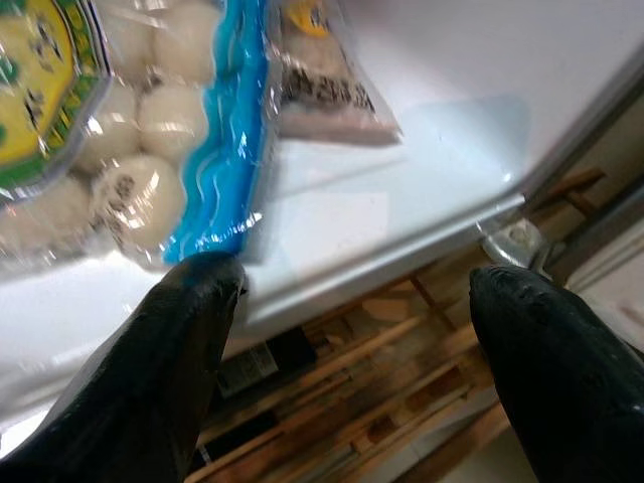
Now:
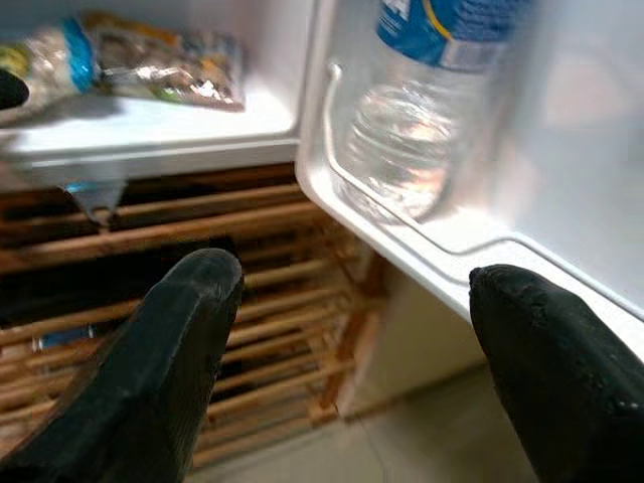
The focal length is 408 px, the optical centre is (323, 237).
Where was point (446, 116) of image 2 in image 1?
out of view
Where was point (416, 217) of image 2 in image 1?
out of view
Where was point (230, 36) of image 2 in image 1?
out of view
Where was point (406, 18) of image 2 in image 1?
out of view
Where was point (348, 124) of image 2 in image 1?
out of view
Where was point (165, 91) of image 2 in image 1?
hidden
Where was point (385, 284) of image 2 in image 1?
hidden
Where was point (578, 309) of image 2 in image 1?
on the gripper
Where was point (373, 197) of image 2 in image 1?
out of view
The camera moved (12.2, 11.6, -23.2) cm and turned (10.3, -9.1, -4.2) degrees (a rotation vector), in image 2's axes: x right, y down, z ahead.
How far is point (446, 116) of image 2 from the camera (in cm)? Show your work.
Same point in image 1: out of view, so can't triangulate
Depth by eye ≈ 19.8 cm
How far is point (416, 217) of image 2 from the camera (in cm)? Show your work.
Same point in image 1: out of view, so can't triangulate
Depth by eye ≈ 24.7 cm
